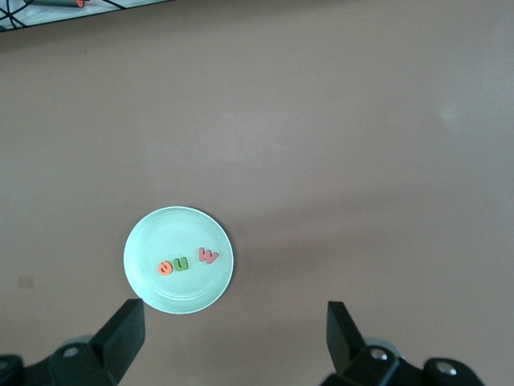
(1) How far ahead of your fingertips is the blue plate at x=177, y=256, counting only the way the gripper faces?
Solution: About 16.1 inches, forward only.
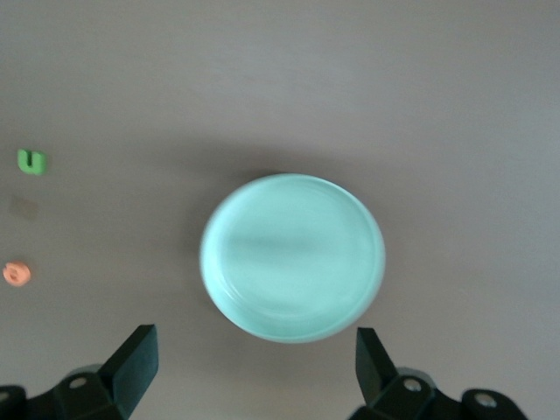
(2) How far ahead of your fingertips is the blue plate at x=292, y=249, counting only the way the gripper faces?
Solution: About 8.9 inches, forward only.
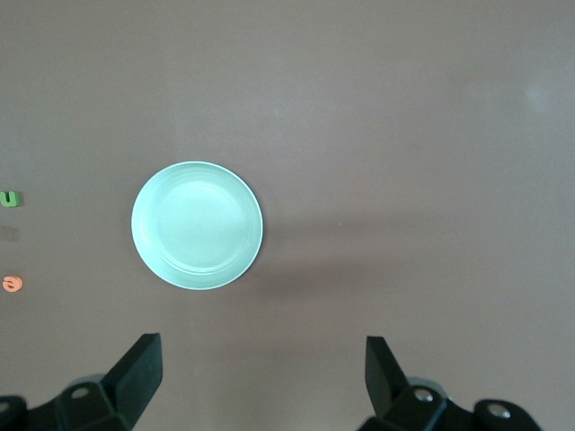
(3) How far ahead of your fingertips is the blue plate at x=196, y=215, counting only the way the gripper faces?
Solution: About 15.3 inches, forward only.
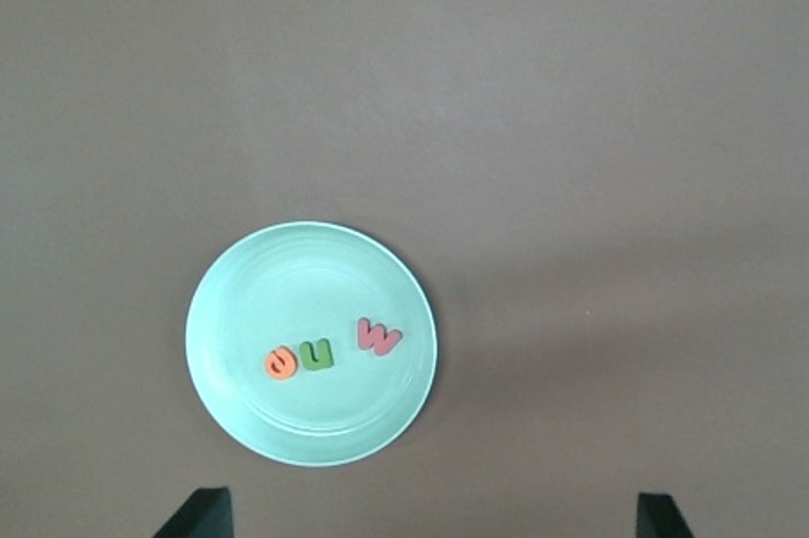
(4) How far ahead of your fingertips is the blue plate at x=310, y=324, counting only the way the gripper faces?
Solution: About 15.5 inches, forward only.
